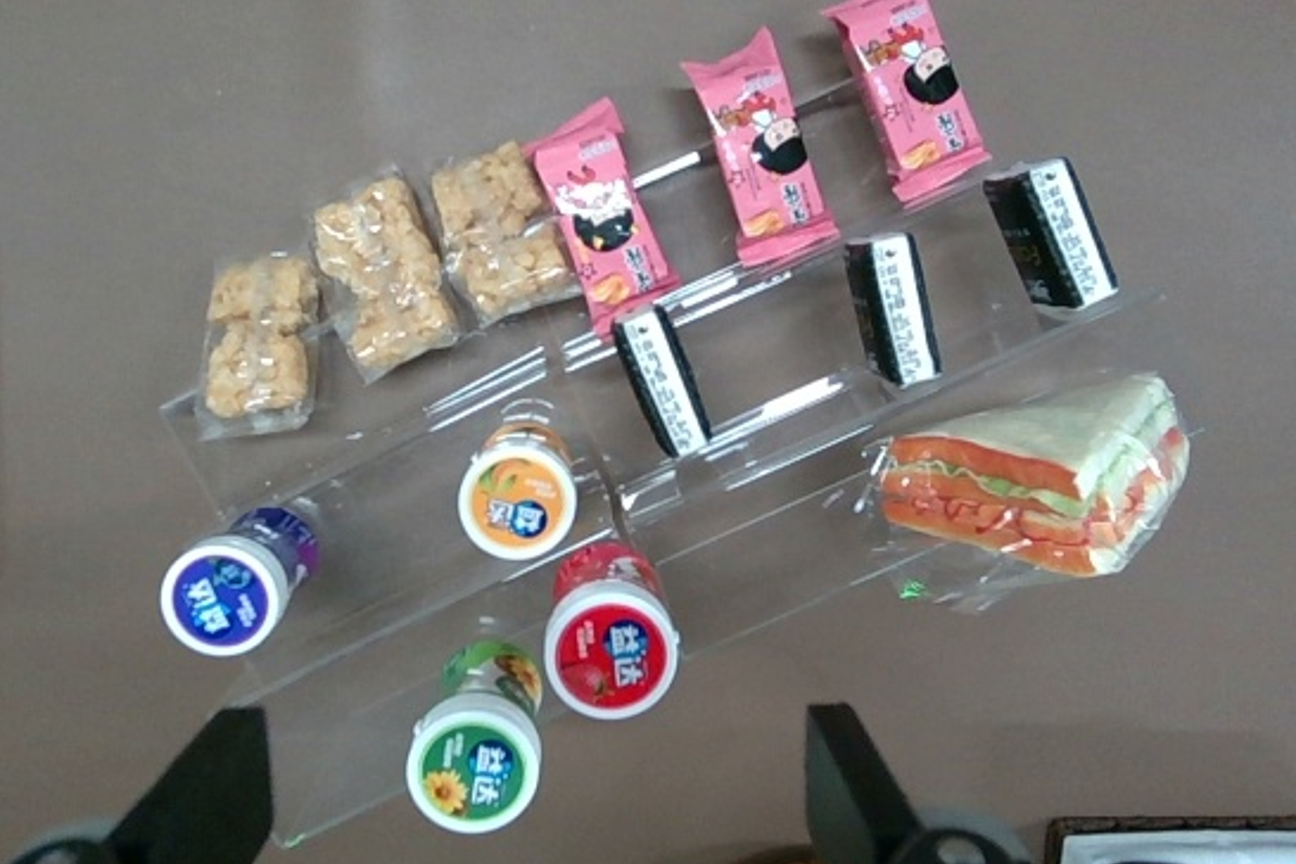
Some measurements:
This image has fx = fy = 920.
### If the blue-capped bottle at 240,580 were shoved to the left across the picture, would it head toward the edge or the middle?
the edge

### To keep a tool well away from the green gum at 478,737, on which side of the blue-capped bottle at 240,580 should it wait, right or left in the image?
left

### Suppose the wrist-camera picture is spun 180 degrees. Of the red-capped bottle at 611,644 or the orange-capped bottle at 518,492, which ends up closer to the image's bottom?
the orange-capped bottle

